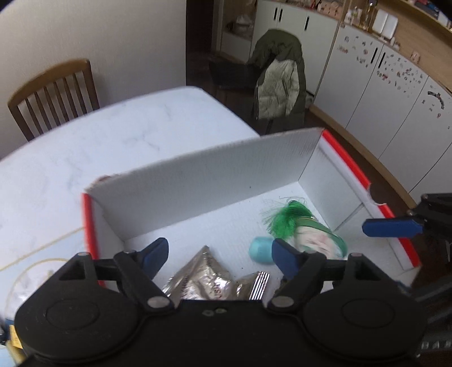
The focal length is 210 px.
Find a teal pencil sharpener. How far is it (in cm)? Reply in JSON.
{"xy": [260, 253], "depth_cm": 23.7}
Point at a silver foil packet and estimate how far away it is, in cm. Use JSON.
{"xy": [203, 279], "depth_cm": 19.5}
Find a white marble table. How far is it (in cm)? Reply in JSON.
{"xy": [113, 141], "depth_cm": 34.8}
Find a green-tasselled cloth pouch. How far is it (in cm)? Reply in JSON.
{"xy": [313, 240], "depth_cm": 21.7}
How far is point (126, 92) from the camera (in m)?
1.010
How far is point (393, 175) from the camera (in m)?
1.313
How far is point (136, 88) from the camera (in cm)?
103.2
